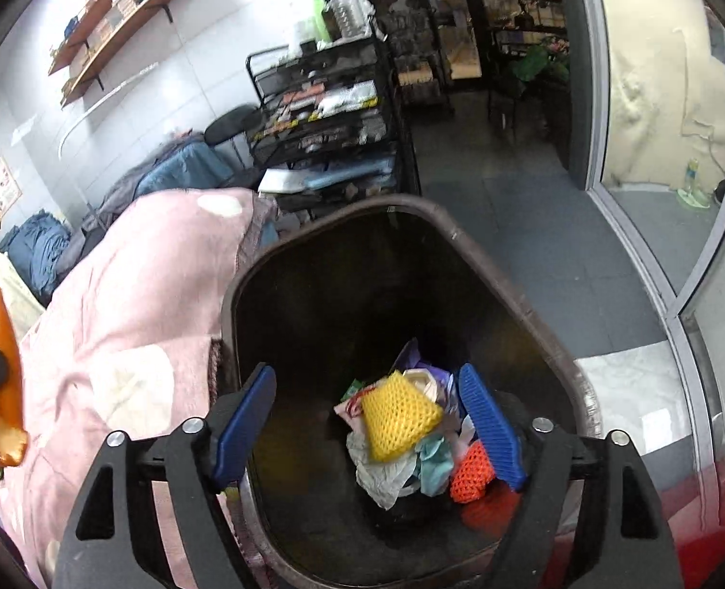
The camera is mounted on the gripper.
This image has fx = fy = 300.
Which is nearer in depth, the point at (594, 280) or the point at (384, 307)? the point at (384, 307)
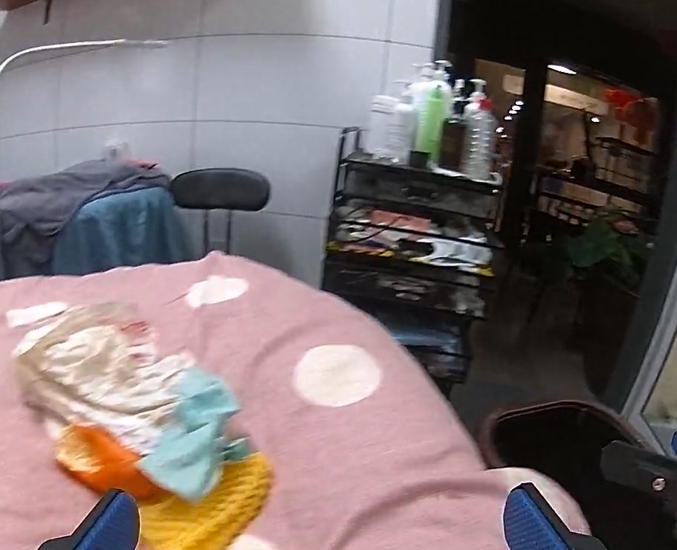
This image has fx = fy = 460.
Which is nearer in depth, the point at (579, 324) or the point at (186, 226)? the point at (186, 226)
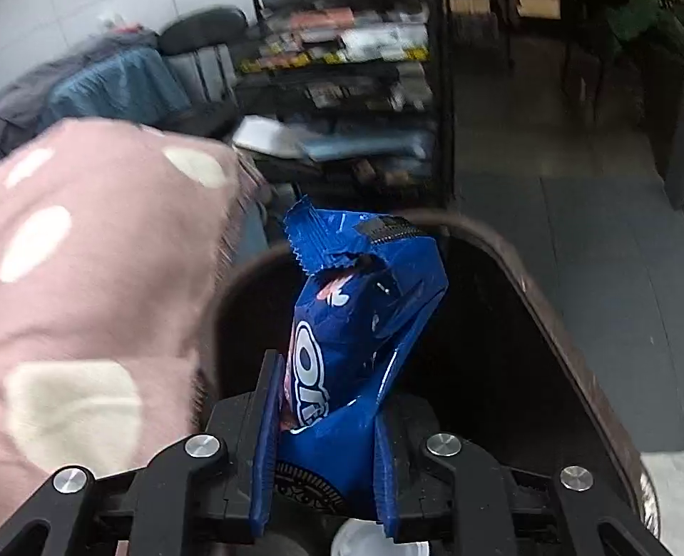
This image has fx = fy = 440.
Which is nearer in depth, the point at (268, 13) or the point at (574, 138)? the point at (268, 13)
